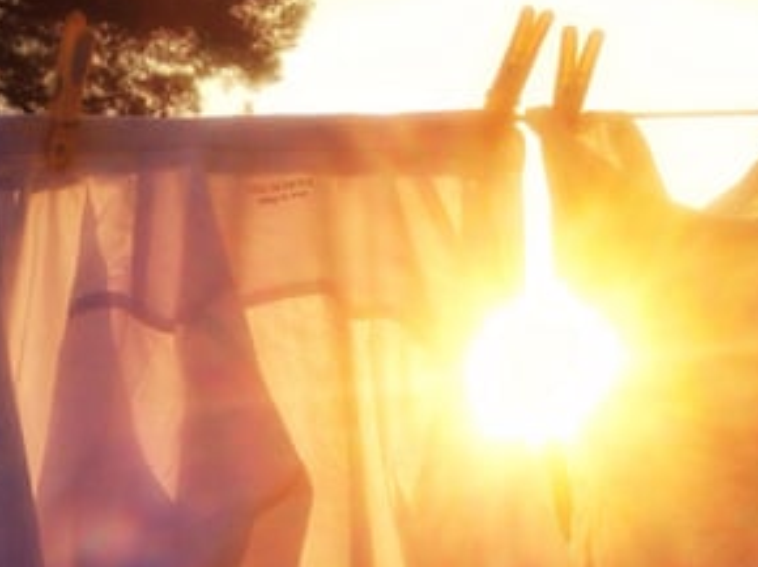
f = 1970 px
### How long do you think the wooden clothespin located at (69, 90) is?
roughly 75 millimeters

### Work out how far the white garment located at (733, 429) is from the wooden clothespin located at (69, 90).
roughly 359 millimeters

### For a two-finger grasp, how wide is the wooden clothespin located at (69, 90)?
roughly 13 millimeters

